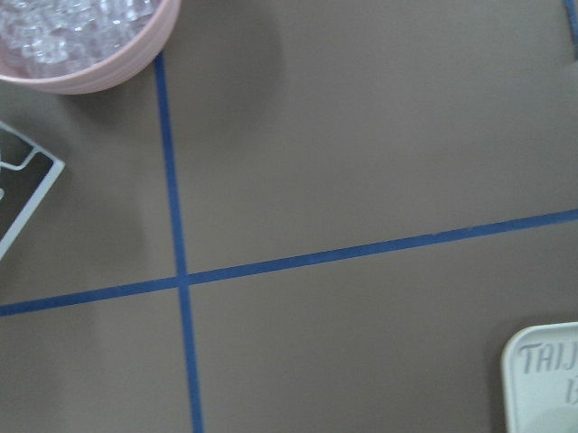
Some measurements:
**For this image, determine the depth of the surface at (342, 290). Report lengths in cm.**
The depth is 38.4 cm.

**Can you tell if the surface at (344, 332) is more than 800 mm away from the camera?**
Nope.

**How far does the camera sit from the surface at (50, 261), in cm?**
Around 38.7 cm.

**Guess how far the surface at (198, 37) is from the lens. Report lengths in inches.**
The camera is 16.0 in from the surface at (198, 37).

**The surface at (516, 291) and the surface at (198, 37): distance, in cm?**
I get 38.3 cm.

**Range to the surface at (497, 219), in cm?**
The surface at (497, 219) sits about 39.0 cm away.

